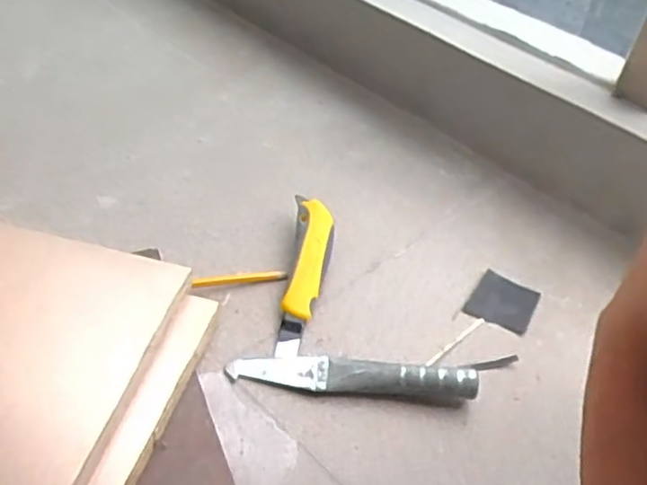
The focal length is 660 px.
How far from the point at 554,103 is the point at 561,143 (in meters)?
0.045

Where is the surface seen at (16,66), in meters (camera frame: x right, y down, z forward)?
(-0.415, -0.237, 0.898)

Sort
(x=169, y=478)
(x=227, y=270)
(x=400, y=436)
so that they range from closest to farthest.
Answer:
(x=169, y=478) → (x=400, y=436) → (x=227, y=270)

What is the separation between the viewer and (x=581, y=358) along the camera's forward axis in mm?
605

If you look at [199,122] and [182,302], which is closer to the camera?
[182,302]

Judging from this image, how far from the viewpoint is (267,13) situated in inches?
39.24

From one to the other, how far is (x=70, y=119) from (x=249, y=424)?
1.604ft

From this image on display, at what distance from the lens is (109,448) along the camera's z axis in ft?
1.541

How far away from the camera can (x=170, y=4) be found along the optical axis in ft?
3.529

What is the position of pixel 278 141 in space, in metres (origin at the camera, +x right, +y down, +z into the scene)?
(-0.055, -0.122, 0.803)

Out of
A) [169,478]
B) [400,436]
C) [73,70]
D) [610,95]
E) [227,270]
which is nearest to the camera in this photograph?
[169,478]

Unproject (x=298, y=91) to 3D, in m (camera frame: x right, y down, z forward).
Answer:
(-0.034, -0.207, 0.908)

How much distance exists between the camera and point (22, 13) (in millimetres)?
1015

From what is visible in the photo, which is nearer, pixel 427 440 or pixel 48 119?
pixel 427 440

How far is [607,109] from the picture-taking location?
2.352 ft

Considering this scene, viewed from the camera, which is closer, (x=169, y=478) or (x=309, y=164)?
(x=169, y=478)

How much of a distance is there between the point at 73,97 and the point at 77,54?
11.7cm

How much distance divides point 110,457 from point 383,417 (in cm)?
21.1

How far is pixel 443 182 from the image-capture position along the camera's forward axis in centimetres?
78.0

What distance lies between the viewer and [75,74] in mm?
895

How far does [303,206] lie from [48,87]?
1.379 ft

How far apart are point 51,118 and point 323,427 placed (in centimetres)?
53.7

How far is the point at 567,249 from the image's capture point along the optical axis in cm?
71.7
